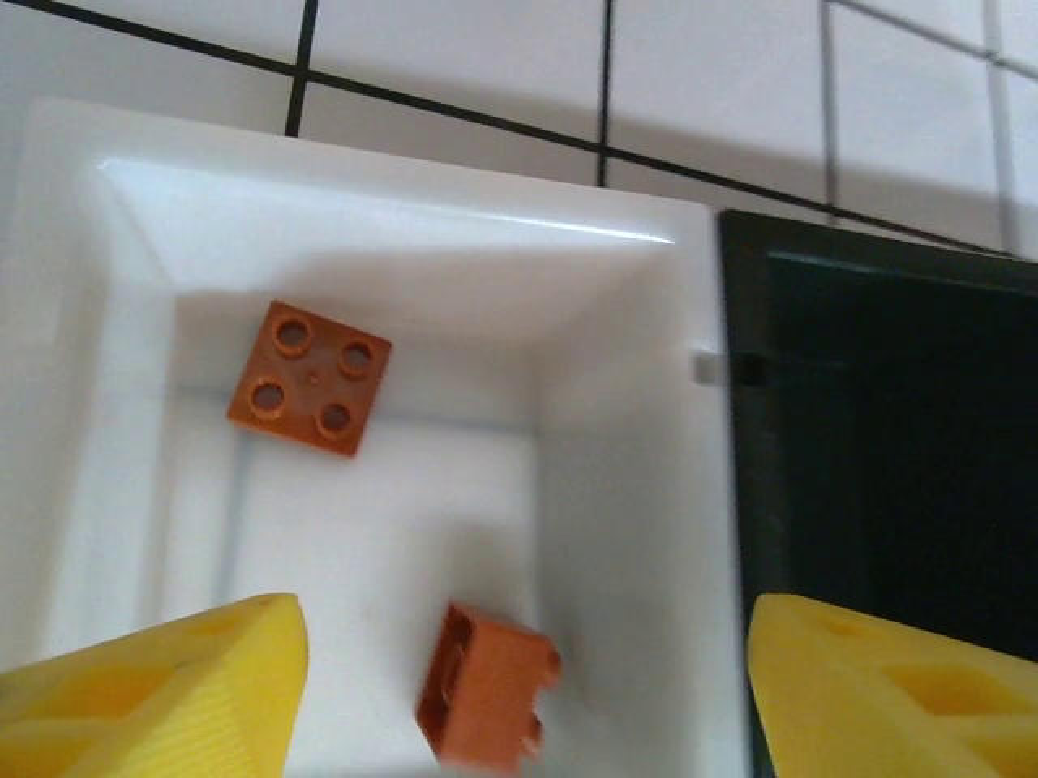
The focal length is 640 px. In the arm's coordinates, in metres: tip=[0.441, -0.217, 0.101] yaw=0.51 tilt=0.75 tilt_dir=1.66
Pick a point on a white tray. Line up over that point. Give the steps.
White tray: pixel (539, 477)
Where the gripper would land: (408, 579)
Offset right in the picture: about 0.035 m
Offset up in the picture: about 0.028 m
Picture right, in the arm's axes = (cos(yaw), sin(yaw)) = (cos(0.51), sin(0.51)) = (0.873, 0.488)
Picture up, in the arm's axes = (-sin(yaw), cos(yaw)) = (-0.488, 0.873)
Move = offset right * picture right + offset up * picture up = 0.035 * (0.873, 0.488) + 0.028 * (-0.488, 0.873) = (0.017, 0.042) m
Goal = tip + move = (0.441, -0.217) + (0.017, 0.042) = (0.458, -0.175) m
Length of the move = sqrt(0.017^2 + 0.042^2) = 0.045 m
Lined up already (within 0.02 m)? 0.045 >= 0.02, so no
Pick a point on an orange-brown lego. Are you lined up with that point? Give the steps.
Orange-brown lego: pixel (312, 373)
Where the gripper would land: (408, 579)
Offset right in the picture: about -0.030 m
Offset up in the picture: about 0.051 m
Picture right, in the arm's axes = (cos(yaw), sin(yaw)) = (cos(0.51), sin(0.51)) = (0.873, 0.488)
Picture up, in the arm's axes = (-sin(yaw), cos(yaw)) = (-0.488, 0.873)
Move = offset right * picture right + offset up * picture up = -0.030 * (0.873, 0.488) + 0.051 * (-0.488, 0.873) = (-0.051, 0.030) m
Goal = tip + move = (0.441, -0.217) + (-0.051, 0.030) = (0.390, -0.187) m
Length of the move = sqrt((-0.051)^2 + 0.030^2) = 0.059 m
Lined up (within 0.02 m)? 0.059 >= 0.02, so no
